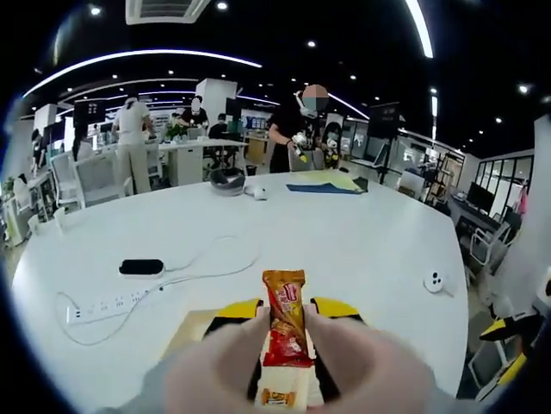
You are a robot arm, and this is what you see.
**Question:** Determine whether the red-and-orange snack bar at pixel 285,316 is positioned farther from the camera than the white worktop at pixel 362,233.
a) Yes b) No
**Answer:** b) No

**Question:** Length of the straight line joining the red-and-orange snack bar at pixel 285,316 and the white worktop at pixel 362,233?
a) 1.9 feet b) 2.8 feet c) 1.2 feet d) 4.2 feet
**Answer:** a) 1.9 feet

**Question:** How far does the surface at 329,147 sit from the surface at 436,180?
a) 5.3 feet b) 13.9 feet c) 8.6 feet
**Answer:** b) 13.9 feet

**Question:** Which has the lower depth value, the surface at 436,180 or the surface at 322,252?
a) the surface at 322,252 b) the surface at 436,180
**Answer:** a) the surface at 322,252

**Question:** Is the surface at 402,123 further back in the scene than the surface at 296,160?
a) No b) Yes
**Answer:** b) Yes

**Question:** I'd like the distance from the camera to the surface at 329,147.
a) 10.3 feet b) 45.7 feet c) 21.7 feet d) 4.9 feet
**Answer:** d) 4.9 feet

